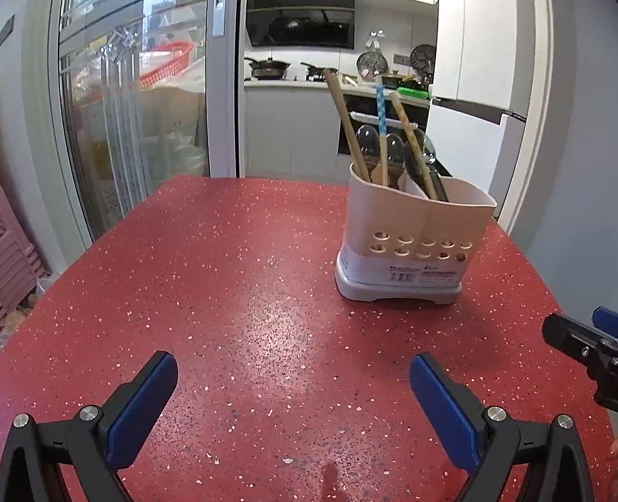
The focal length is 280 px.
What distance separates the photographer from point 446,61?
0.92m

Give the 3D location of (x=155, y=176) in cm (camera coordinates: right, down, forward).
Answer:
(-45.2, -23.0, 72.6)

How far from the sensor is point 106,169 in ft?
2.37

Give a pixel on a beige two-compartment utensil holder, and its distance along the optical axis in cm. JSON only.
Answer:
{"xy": [416, 240], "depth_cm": 25.8}

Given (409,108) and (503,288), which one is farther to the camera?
(409,108)

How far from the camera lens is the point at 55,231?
0.77 m

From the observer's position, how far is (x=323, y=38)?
185.5cm

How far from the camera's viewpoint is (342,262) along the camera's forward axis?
31.0cm

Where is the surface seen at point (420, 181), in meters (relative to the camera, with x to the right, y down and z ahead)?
(0.123, -0.078, 0.287)

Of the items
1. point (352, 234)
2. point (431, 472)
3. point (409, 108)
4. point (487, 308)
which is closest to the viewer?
point (431, 472)

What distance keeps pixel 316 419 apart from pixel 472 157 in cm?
83.0

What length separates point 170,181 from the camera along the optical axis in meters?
0.59

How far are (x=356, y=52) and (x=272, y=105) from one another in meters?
0.90

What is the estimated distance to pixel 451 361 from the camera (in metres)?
0.24

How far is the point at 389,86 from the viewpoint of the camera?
66.77 inches

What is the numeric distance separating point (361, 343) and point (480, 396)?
0.437 ft

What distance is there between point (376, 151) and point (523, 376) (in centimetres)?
29.7

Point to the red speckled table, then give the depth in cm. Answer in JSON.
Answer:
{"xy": [222, 308], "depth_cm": 27.9}

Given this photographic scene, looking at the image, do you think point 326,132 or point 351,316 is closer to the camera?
point 351,316

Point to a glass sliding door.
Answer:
(132, 99)
